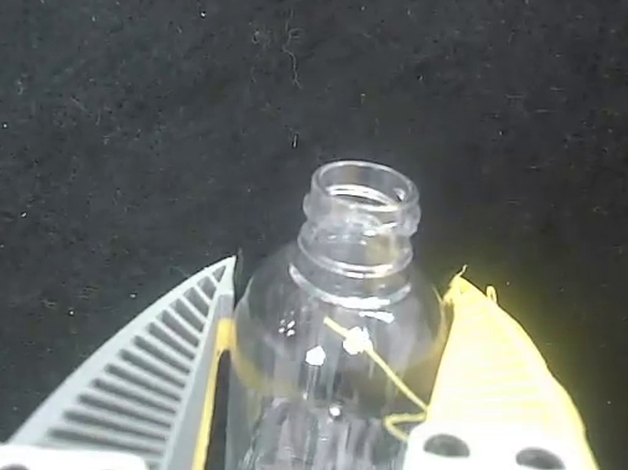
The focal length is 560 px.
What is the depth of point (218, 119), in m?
0.164
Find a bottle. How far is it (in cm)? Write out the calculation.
Location: (341, 325)
Endpoints: (235, 326), (444, 340)
Size in pixels = √((444 − 235)² + (340 − 326)²) = 209 px
Physical size ≈ 4.2 cm
Depth = focal length × physical size ÷ size in pixels = 560 × 4.2 ÷ 209 = 11.3 cm
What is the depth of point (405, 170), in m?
0.168
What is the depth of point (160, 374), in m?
0.096
